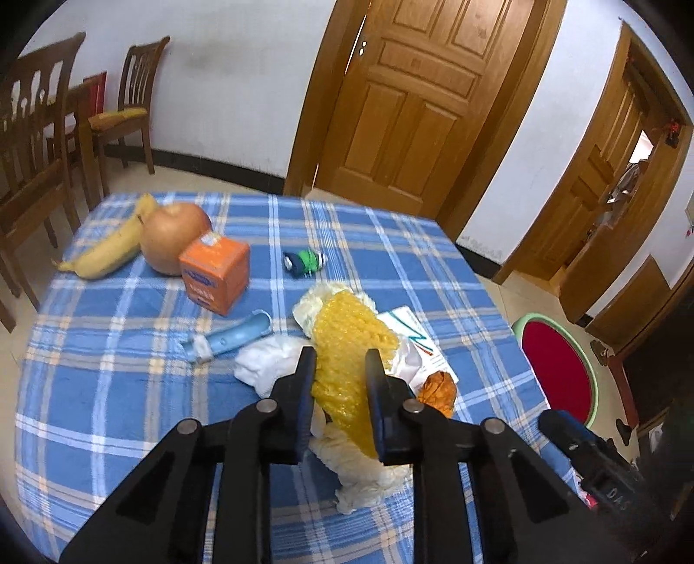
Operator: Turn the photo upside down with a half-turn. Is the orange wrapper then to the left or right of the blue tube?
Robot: left
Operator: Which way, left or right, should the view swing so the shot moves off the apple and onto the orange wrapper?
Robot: right
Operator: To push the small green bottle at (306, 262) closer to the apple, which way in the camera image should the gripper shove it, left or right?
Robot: left
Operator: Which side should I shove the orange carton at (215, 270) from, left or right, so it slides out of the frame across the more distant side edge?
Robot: left
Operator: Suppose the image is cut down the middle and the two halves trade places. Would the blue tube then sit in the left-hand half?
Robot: no
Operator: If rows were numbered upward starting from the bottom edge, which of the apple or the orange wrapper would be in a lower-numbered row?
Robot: the orange wrapper
